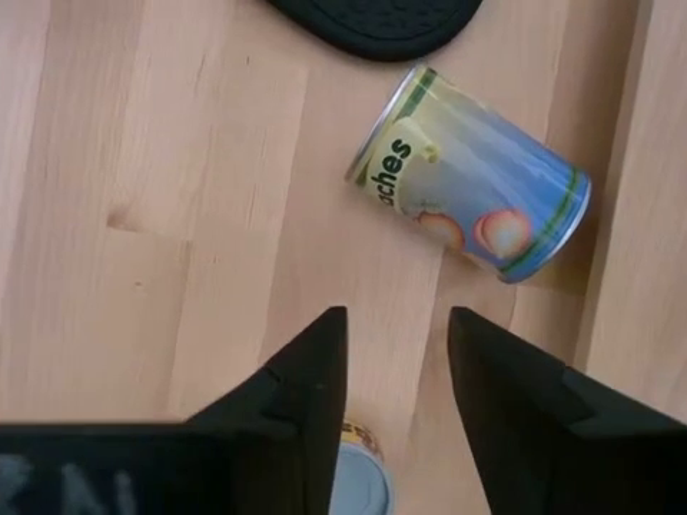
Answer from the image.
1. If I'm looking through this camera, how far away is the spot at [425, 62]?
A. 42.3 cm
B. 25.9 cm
B. 25.9 cm
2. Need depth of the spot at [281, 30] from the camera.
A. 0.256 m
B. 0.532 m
A. 0.256 m
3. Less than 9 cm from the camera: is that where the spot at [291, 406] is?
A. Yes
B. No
A. Yes
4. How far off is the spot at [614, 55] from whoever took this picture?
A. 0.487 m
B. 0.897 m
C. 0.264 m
C. 0.264 m
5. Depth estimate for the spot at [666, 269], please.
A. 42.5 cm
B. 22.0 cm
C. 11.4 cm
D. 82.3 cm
B. 22.0 cm
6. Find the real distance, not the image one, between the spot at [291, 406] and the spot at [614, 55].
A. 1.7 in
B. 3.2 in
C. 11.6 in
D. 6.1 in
C. 11.6 in
